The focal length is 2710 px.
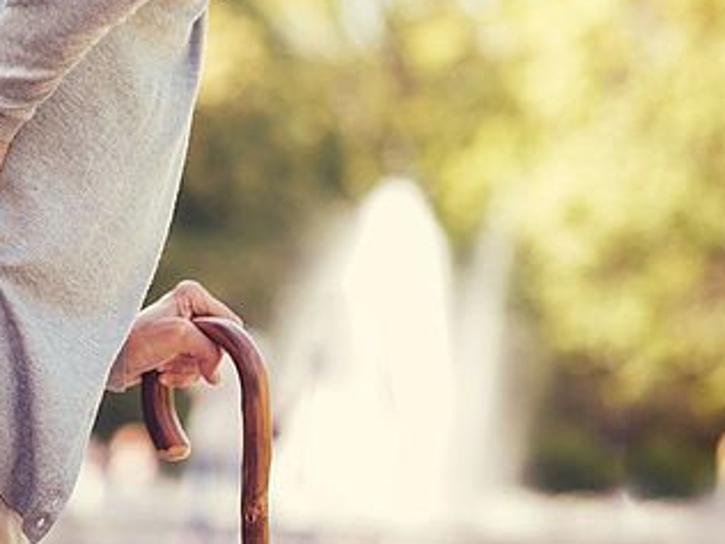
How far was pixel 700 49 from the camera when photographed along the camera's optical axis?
31097mm

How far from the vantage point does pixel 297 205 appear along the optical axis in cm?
3689

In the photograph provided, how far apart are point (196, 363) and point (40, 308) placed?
1.24ft

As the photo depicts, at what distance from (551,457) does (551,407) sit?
1722mm

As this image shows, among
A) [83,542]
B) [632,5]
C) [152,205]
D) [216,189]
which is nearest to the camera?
[152,205]

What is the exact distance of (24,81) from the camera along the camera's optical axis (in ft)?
6.57

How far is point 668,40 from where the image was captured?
3143 cm

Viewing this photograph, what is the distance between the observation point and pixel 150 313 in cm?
239

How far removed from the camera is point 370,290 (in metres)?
31.4

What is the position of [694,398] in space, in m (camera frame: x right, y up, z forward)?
(4.39, -1.67, 36.46)

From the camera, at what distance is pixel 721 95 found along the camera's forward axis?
101 ft

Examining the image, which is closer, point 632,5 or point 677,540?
point 677,540

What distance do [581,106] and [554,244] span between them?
1734mm

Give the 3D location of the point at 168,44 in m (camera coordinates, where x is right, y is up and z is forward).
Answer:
(-0.15, 0.18, 2.15)

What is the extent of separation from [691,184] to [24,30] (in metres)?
29.5

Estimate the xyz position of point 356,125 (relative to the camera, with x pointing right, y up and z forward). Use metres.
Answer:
(-0.08, 2.09, 38.64)

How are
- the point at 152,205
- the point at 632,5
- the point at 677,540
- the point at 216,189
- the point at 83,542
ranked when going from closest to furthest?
the point at 152,205
the point at 83,542
the point at 677,540
the point at 632,5
the point at 216,189

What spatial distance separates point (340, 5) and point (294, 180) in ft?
10.4

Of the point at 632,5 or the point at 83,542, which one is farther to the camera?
the point at 632,5

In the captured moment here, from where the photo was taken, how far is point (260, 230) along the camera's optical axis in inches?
1455

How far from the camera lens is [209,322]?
2.40 meters

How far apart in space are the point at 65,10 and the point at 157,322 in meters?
0.46

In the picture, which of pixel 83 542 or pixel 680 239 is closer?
pixel 83 542
